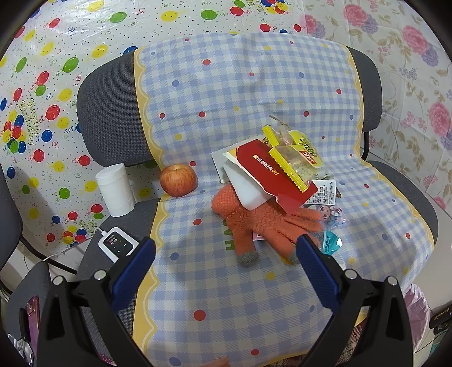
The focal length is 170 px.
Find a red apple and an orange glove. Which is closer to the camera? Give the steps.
Red apple: at (178, 179), depth ≈ 35.5 cm
Orange glove: at (281, 229), depth ≈ 22.4 cm
Compare the depths: 22.4 < 35.5
Answer: orange glove
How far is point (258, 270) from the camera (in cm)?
21.3
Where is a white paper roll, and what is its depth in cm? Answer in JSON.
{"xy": [113, 184], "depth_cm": 31.2}
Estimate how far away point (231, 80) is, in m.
0.301
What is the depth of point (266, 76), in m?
0.314
